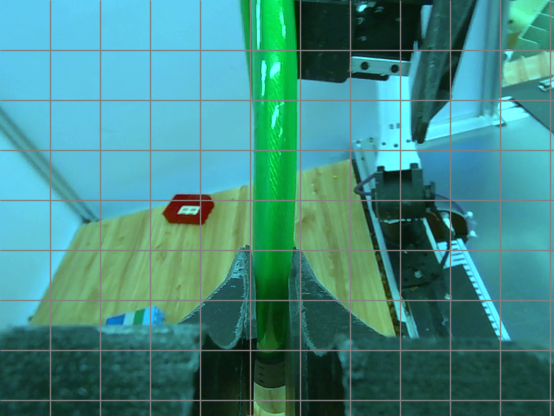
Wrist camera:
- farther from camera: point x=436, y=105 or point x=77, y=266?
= point x=77, y=266
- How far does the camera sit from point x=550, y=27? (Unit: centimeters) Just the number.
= 169.5
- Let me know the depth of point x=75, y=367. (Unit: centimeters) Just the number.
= 3.2
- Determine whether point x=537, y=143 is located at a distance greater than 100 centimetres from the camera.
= no
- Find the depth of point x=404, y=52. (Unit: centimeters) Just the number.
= 24.9
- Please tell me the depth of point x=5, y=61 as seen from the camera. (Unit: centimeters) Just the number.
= 73.5
